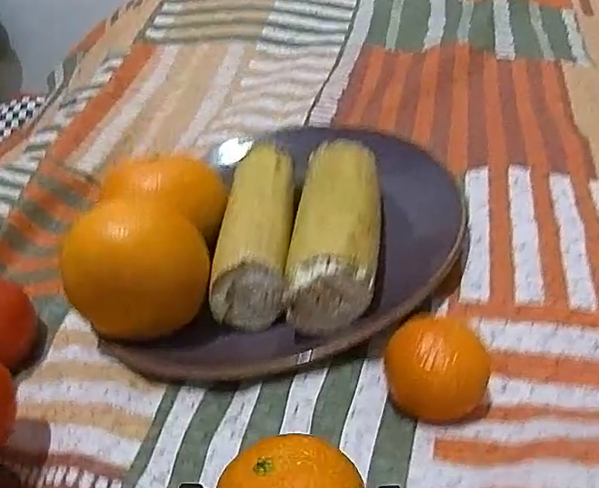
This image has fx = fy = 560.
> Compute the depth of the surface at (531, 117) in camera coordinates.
Roughly 36.0 cm from the viewpoint.
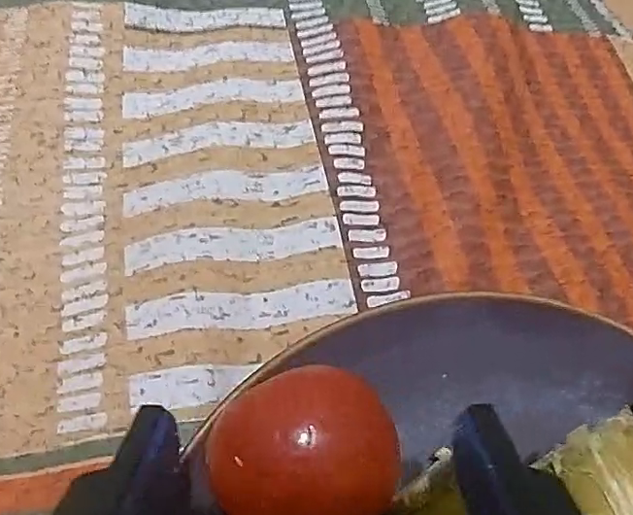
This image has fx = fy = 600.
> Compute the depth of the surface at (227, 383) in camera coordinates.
Roughly 16.9 cm from the viewpoint.
